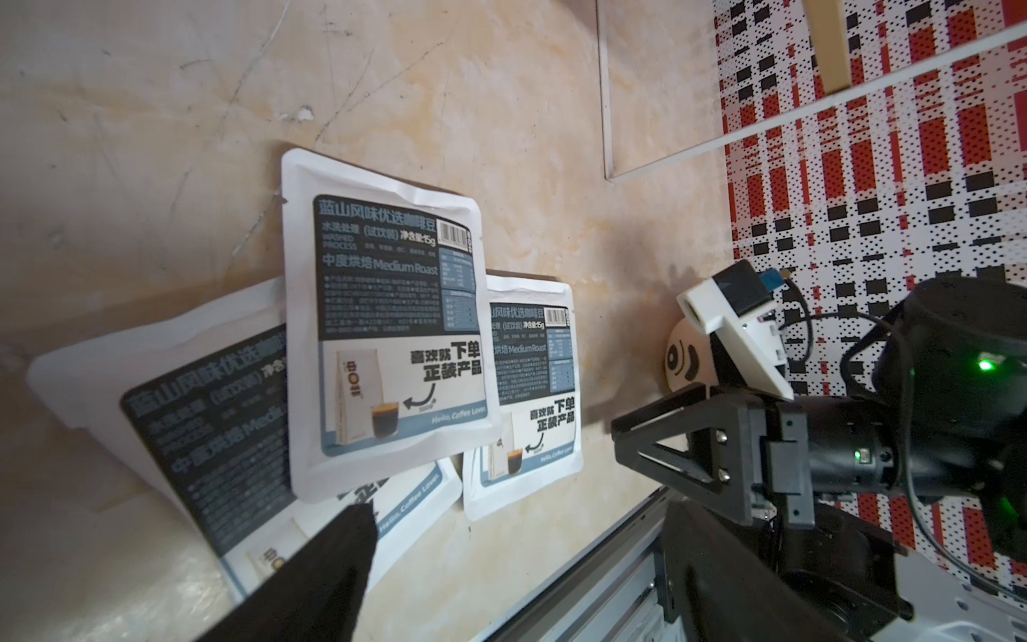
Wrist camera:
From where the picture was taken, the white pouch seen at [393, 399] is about 15.1 centimetres away.
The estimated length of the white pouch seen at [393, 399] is 12.2 centimetres.
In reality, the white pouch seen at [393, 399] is 8.5 centimetres wide.
